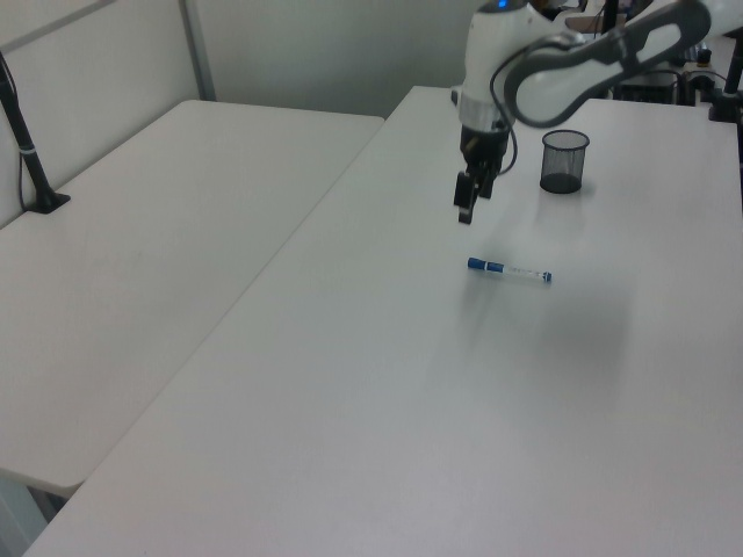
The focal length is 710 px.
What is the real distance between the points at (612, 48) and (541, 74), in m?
0.088
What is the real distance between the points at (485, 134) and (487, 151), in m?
0.026
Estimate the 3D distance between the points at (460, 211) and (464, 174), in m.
0.074
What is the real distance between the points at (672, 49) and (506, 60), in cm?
22.3
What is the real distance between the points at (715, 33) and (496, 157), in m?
0.346
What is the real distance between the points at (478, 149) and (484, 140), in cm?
1.7
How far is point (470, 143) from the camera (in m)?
1.087
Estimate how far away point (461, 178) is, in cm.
109.2
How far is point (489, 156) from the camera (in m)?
1.090
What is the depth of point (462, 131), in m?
1.097
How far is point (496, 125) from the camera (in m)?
1.052
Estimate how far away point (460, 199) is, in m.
1.133
